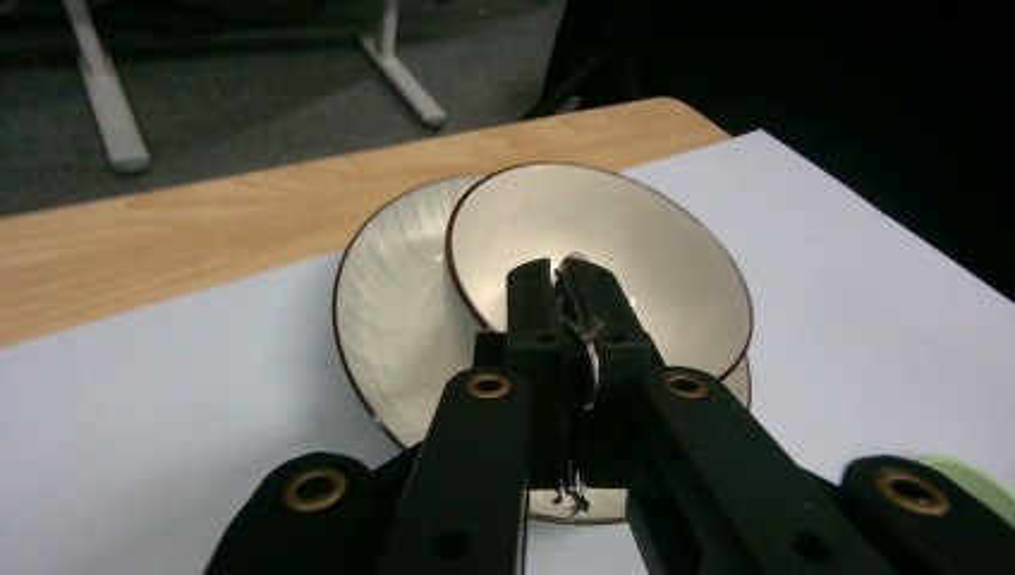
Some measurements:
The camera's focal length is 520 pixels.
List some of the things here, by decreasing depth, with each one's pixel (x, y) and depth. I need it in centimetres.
gray metal table leg: [379, 46], 163.7 cm
gray metal table leg: [125, 149], 111.6 cm
green plastic object: [987, 489], 24.2 cm
white plate: [403, 329], 22.2 cm
white plate: [681, 283], 21.8 cm
white paper sheet: [130, 442], 17.8 cm

